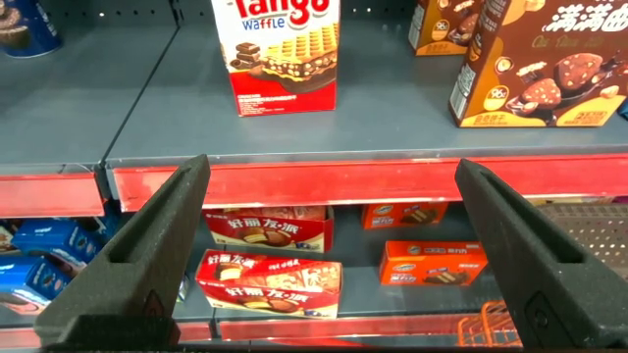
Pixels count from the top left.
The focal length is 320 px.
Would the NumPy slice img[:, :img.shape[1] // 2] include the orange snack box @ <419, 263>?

no

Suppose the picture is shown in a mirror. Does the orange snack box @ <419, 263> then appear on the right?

no

